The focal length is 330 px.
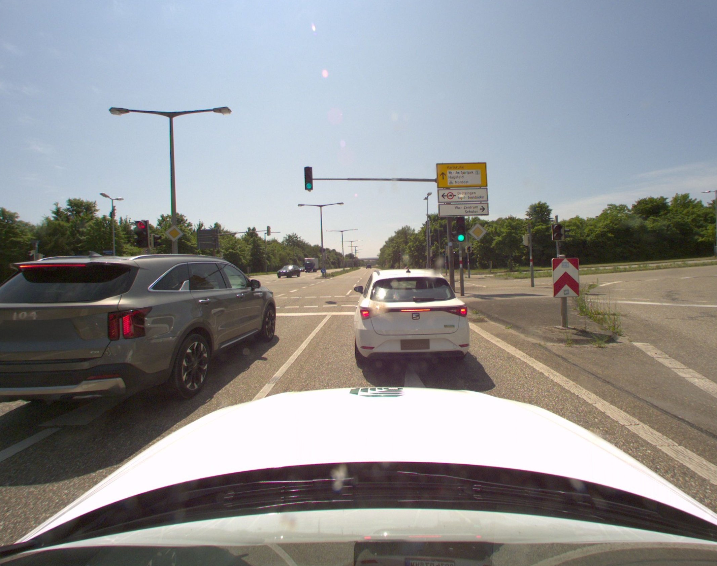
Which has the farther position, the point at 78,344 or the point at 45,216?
the point at 45,216

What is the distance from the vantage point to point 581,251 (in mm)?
53808

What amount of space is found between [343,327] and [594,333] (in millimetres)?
5182

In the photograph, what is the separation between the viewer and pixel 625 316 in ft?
26.3

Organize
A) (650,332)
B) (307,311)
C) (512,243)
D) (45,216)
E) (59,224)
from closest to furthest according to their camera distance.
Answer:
1. (650,332)
2. (307,311)
3. (512,243)
4. (59,224)
5. (45,216)

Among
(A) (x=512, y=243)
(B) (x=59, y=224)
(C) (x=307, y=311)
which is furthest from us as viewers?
(B) (x=59, y=224)

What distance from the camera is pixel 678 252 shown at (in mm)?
52304

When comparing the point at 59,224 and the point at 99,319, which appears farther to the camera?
the point at 59,224

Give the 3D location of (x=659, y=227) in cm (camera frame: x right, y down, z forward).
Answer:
(5098, -929, 5276)

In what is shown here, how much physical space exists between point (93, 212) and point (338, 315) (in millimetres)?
64269

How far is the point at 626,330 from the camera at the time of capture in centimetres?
645

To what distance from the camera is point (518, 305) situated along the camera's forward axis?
9876mm

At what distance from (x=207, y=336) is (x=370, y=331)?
2.07 m

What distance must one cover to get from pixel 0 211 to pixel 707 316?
216ft

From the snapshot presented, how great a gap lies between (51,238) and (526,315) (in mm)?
60341

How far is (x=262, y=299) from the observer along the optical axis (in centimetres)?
647

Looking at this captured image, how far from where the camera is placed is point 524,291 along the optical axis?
15.2 meters

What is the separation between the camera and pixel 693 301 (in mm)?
10568

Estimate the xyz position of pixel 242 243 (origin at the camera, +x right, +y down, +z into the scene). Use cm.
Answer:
(-2713, -931, 7772)

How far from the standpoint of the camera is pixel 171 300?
12.4 ft

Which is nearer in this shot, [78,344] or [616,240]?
[78,344]

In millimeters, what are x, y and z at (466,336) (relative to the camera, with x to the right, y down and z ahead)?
(1463, 710, 4411)

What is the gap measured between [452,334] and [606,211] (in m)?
69.8
